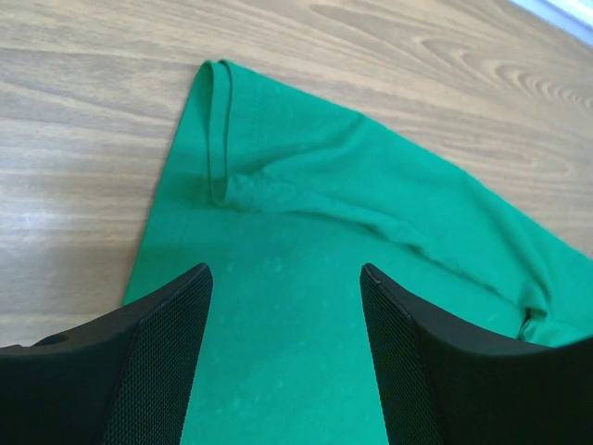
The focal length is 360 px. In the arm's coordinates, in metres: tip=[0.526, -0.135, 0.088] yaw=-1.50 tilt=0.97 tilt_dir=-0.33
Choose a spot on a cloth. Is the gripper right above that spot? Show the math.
Cloth: at (287, 190)
Spot straight below the gripper: (228, 253)
Offset right in the picture ~ 0.035 m
Offset up in the picture ~ 0.037 m
Picture right, in the arm's axes = (cos(yaw), sin(yaw)) = (cos(-1.50), sin(-1.50)) = (0.071, -0.997)
Picture up, in the arm's axes = (-sin(yaw), cos(yaw)) = (0.997, 0.071)
Move = offset right * picture right + offset up * picture up = 0.035 * (0.071, -0.997) + 0.037 * (0.997, 0.071) = (0.039, -0.032) m
Target = tip + move = (0.526, -0.135) + (0.039, -0.032) = (0.565, -0.167) m
Distance to move = sqrt(0.039**2 + (-0.032)**2) = 0.050 m
Lined up (within 0.02 m)? 0.050 >= 0.02, so no
